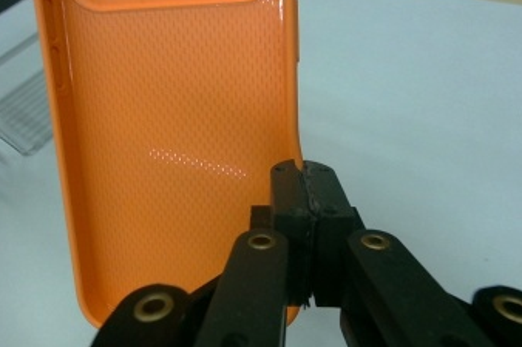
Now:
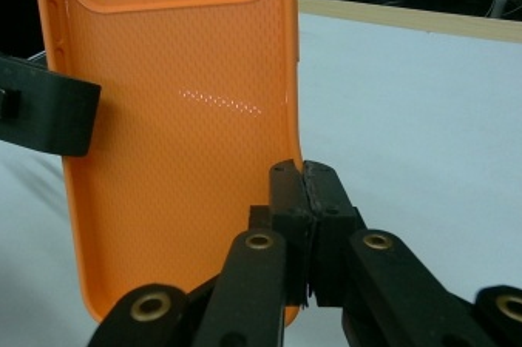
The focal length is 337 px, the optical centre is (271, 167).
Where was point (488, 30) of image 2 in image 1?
out of view
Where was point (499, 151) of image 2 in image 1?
[421, 116]
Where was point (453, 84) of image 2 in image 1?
[390, 42]
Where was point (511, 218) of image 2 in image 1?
[420, 184]
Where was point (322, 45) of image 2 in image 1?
out of view
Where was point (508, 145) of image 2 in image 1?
[431, 110]
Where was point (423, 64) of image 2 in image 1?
[365, 19]
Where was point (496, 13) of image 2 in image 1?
out of view
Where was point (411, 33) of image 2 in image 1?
out of view
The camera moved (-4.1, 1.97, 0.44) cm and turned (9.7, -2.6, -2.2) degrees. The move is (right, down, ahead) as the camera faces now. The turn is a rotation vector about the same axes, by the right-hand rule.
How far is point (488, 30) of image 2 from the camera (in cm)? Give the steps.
Same point in image 1: out of view, so can't triangulate
Estimated depth: about 38.7 cm
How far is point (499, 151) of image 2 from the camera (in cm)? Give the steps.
Same point in image 1: (421, 116)
Lens distortion: small
With the camera's turn undone = (421, 116) rotated by (-9.7, 2.6, 2.2) degrees = (439, 179)
Disparity in x = 439 - 499 = -60 px
Pixels from centre = 439 - 271 = 168 px
Depth = (focal length * move right - pixels from centre * move ahead) / disparity = (337 * (-4.1) - 168 * 0.44) / (-60) = (-1381.7 - 73.92) / (-60) = -1455.62 / (-60) = 24.3 cm
